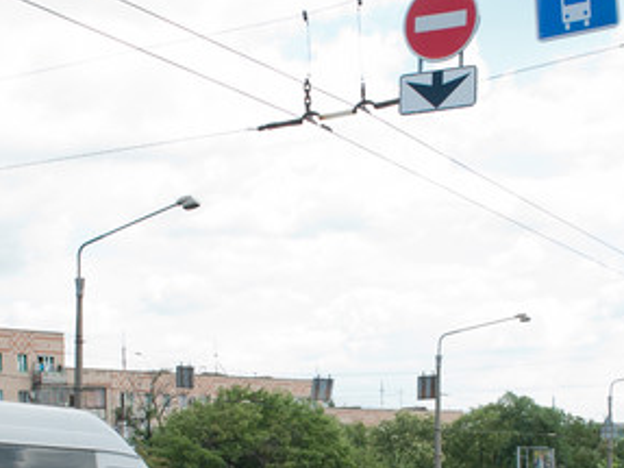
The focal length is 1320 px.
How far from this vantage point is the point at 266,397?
6662 cm

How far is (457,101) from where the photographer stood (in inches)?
488

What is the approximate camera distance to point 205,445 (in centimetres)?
6559

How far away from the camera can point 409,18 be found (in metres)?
12.8

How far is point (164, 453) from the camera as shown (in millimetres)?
64236

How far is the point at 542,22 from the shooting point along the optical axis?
12.0 m

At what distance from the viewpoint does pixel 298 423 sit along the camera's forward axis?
66.4m
